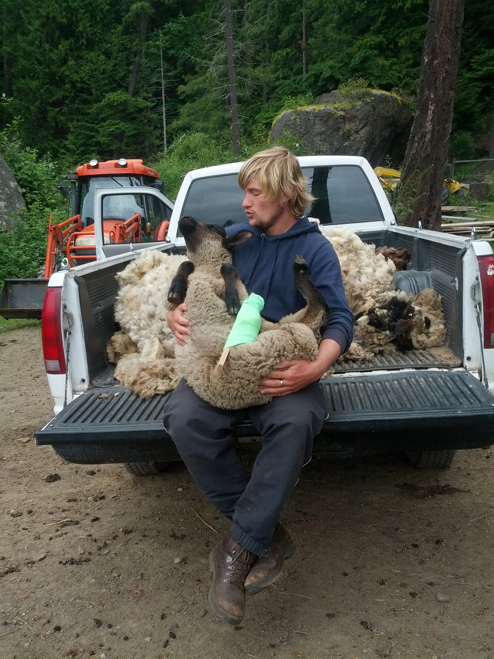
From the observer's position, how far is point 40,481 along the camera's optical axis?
3.83m

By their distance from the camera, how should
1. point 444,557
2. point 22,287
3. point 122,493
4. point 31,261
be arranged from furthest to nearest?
1. point 31,261
2. point 22,287
3. point 122,493
4. point 444,557

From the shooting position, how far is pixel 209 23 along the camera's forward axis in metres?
39.5

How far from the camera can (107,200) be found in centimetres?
1006

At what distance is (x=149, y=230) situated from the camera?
378 inches

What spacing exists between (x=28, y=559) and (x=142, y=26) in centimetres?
4453

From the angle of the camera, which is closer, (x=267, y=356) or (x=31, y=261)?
(x=267, y=356)

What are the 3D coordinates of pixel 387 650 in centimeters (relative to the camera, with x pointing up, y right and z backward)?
(-126, 55, -214)

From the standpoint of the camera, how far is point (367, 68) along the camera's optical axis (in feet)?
80.0

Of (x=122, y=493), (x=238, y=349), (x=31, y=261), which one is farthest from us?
(x=31, y=261)

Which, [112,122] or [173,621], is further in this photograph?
[112,122]

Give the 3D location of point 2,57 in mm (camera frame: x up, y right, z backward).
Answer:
(18596, -16703, -37438)

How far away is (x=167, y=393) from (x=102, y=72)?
130ft

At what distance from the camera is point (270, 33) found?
34.1 m

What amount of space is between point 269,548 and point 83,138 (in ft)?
119

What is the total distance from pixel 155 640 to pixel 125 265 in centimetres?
233

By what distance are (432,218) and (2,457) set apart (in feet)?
26.4

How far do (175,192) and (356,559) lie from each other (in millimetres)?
22296

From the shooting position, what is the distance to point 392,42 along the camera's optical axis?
25.6 m

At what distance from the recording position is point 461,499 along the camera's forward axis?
3273 mm

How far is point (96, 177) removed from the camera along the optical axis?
38.2 ft

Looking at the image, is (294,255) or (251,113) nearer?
(294,255)

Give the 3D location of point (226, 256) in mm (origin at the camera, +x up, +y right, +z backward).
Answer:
(362, -102, -2732)
